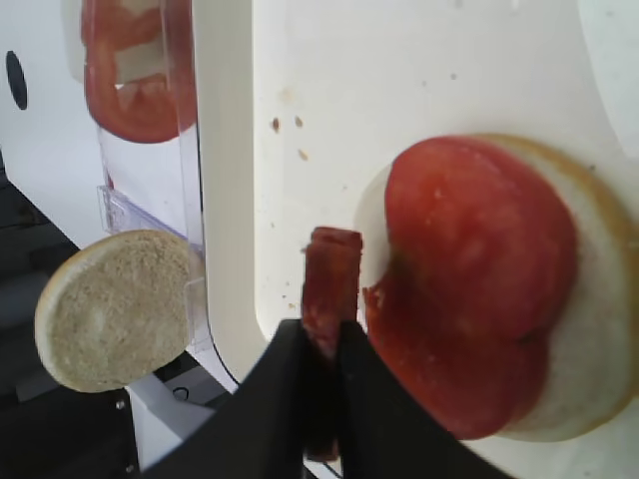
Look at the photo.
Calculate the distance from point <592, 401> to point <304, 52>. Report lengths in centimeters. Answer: approximately 15.1 centimeters
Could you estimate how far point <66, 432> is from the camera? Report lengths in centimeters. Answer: approximately 38.5 centimeters
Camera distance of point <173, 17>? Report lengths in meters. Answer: approximately 0.204 meters
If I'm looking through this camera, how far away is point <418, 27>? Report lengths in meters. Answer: approximately 0.152 meters
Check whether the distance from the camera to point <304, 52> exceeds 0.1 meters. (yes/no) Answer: yes
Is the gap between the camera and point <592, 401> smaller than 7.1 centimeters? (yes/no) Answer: no
